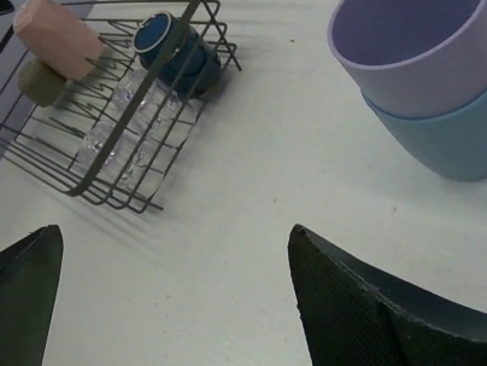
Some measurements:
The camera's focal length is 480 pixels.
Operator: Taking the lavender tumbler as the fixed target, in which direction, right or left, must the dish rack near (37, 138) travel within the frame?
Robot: Right
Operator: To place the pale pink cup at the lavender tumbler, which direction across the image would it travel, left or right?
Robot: Right
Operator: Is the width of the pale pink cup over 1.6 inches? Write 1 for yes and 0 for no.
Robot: 1
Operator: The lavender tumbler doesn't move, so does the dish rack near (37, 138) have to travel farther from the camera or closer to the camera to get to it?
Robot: Closer
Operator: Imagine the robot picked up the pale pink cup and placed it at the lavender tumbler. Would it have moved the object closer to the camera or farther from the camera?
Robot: Closer
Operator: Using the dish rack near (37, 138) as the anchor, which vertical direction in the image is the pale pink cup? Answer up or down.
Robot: Up
